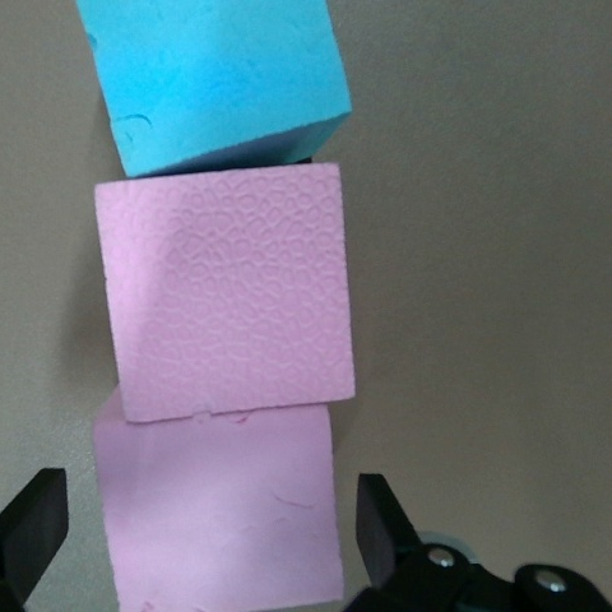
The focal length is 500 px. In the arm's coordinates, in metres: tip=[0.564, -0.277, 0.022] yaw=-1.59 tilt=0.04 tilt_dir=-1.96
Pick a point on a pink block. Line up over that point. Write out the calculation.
Pink block: pixel (214, 515)
Where the gripper would land: (212, 498)
Error right in the picture ~ 0.002 m
Error up in the picture ~ 0.011 m (as if seen from straight overhead; perspective puts the point's pixel below the landing spot)
Picture right, in the arm's axes = (cos(yaw), sin(yaw)) = (cos(-1.59), sin(-1.59)) = (-0.019, -1.000)
Picture up, in the arm's axes = (-sin(yaw), cos(yaw)) = (1.000, -0.019)
Move = error right * picture right + error up * picture up = 0.002 * (-0.019, -1.000) + 0.011 * (1.000, -0.019) = (0.011, -0.002) m
Goal = tip + move = (0.564, -0.277) + (0.011, -0.002) = (0.575, -0.279) m
Distance to move = sqrt(0.011**2 + (-0.002)**2) = 0.011 m
Lined up before moving (within 0.02 m)? 0.011 < 0.02, so yes
